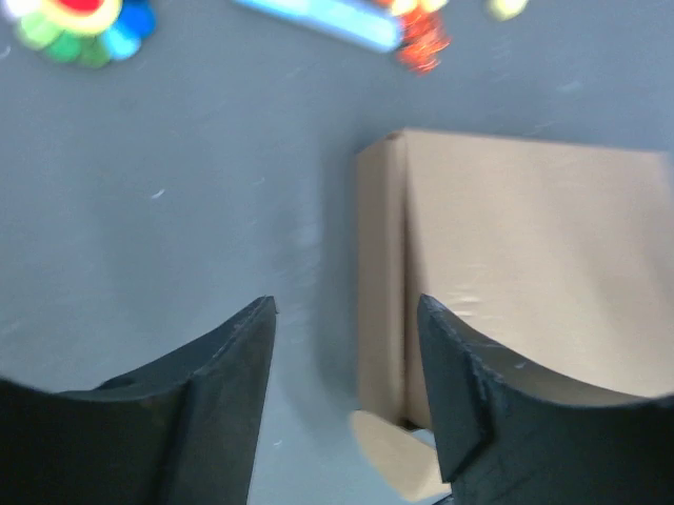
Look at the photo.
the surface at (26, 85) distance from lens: 22.8 centimeters
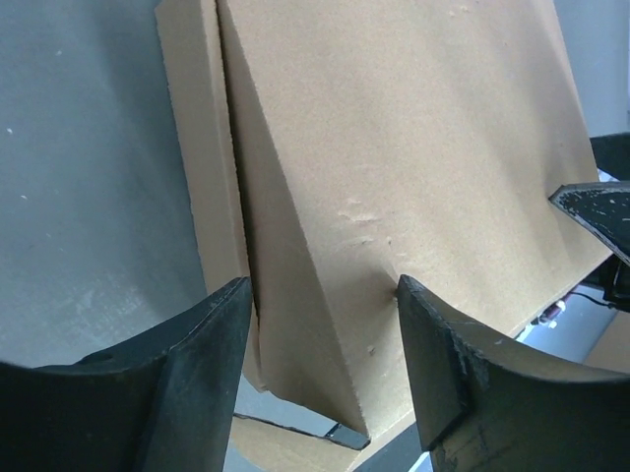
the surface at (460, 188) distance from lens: 17.6 centimeters
